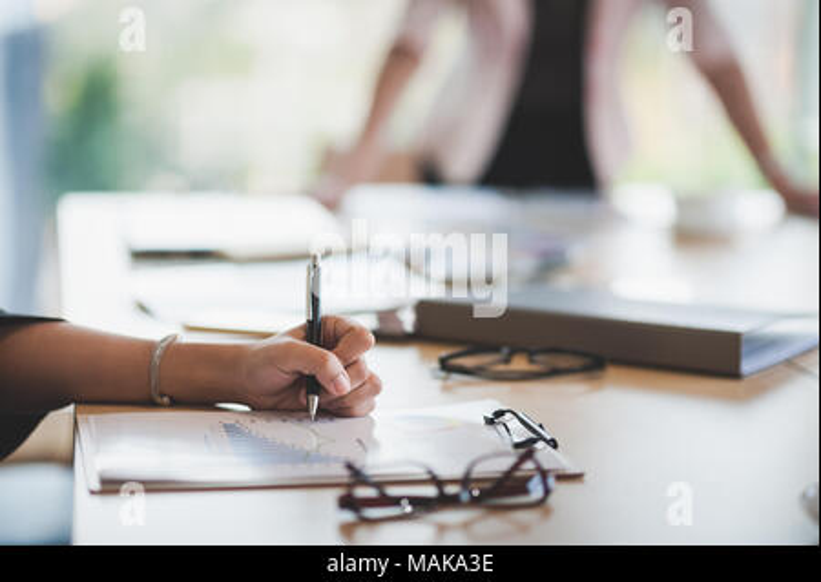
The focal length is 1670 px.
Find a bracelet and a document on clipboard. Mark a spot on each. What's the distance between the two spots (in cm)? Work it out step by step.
Bracelet: at (155, 371), depth ≈ 121.1 cm
Document on clipboard: at (287, 447), depth ≈ 110.1 cm
Offset across the image ≈ 11.3 cm
Depth offset = 121.1 - 110.1 = 11.0 cm
Straight-line distance = √(offset across the image² + depth offset²) = √(11.3² + 11.0²) = 15.8 cm
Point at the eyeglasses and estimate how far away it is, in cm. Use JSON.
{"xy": [438, 495], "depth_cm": 101.8}
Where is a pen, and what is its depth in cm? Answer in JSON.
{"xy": [314, 327], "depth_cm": 119.3}
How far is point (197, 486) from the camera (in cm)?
103.3
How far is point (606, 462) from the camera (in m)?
1.113
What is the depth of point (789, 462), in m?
1.132
